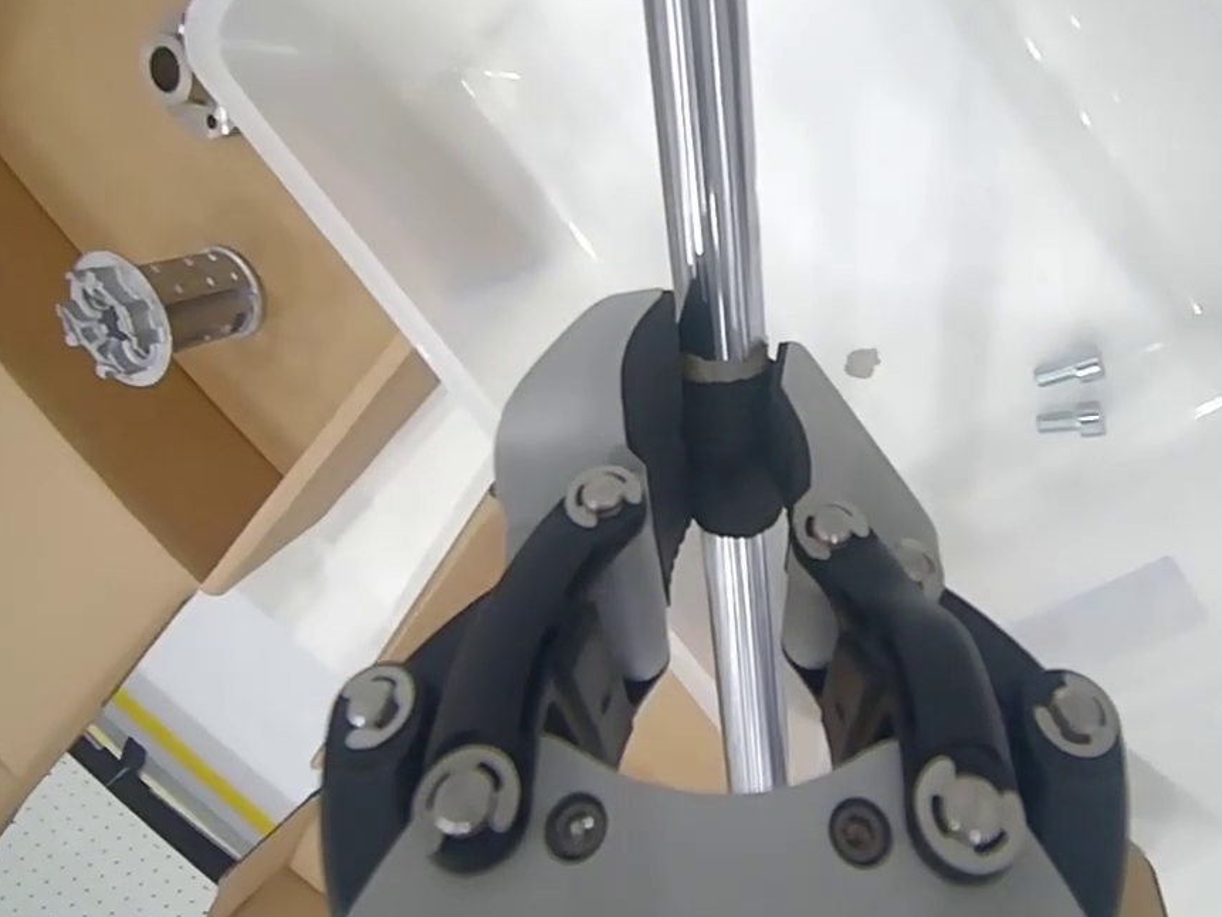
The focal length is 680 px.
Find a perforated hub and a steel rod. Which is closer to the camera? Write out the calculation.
Perforated hub: pixel (149, 310), depth ≈ 27.7 cm
Steel rod: pixel (696, 31), depth ≈ 11.0 cm
Depths: 11.0 < 27.7
Closer to the camera: steel rod
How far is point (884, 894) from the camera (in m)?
0.056
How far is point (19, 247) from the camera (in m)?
0.323
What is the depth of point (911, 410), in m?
0.256
